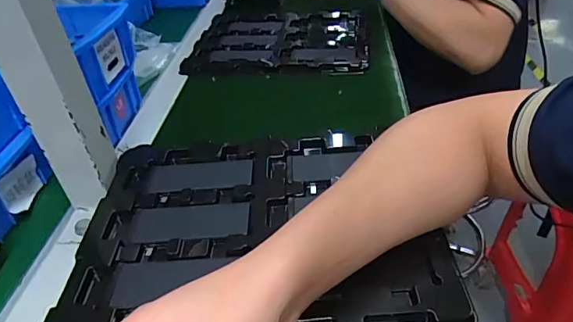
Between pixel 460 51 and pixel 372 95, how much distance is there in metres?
0.160

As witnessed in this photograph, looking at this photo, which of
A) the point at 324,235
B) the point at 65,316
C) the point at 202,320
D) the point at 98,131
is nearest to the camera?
the point at 202,320

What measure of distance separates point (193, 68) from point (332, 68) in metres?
0.200

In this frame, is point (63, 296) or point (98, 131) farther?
point (98, 131)

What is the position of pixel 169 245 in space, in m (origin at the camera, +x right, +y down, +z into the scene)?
(-0.090, 0.065, 0.339)

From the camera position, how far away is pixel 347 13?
0.741m

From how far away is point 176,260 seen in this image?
32.3 cm

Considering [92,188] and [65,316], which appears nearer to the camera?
[65,316]

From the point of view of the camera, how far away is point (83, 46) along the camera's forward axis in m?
0.431

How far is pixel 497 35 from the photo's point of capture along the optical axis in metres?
0.633

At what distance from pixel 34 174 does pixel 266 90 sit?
307 millimetres

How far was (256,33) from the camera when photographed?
72.2 centimetres

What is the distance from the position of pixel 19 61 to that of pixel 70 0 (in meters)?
0.232

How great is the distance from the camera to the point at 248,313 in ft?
0.694

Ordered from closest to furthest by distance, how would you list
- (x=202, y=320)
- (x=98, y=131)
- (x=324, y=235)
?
(x=202, y=320) < (x=324, y=235) < (x=98, y=131)

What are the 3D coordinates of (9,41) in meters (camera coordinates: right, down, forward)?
(-0.194, -0.083, 0.319)

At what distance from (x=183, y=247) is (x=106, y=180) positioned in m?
0.120

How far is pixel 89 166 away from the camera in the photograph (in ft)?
1.279

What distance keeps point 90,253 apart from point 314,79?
38.4 cm

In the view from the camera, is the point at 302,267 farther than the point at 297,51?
No

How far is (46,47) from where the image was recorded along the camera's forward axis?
33.2cm

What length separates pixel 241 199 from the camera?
37.2 cm

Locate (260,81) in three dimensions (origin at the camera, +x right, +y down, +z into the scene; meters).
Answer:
(-0.036, -0.111, 0.622)
